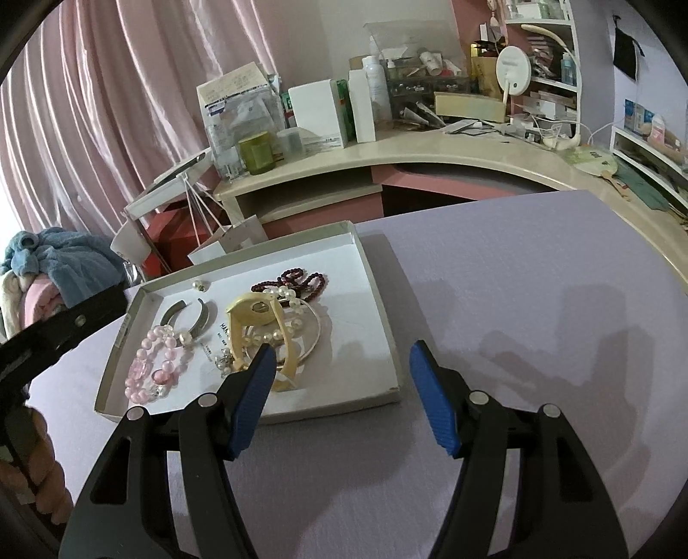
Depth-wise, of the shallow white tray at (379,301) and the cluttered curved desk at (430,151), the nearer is the shallow white tray.
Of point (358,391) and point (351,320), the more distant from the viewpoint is point (351,320).
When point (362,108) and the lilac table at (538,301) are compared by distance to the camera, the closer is the lilac table at (538,301).
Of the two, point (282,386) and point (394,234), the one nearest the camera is point (282,386).
